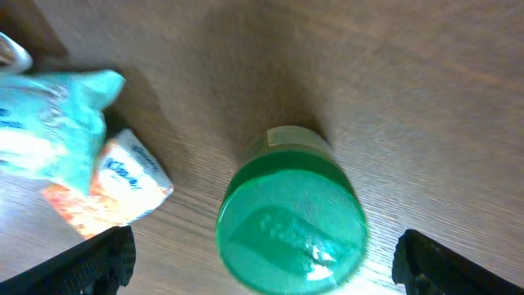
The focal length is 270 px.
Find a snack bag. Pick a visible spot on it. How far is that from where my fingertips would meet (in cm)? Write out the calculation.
Where the fingertips would meet: at (259, 244), depth: about 9.5 cm
Snack bag: at (132, 184), depth: about 18.0 cm
Ahead = object depth - fingertip depth = 18.0 - 9.5 = 8.5 cm
Right of the fingertips: about -8.6 cm
Down from the fingertips: about -0.9 cm
Distance = sqrt(ahead^2 + right^2 + down^2) = sqrt(8.5^2 + (-8.6)^2 + (-0.9)^2) = 12.1 cm
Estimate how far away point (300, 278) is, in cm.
11.0
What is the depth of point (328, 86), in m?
0.173
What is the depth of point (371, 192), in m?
0.192
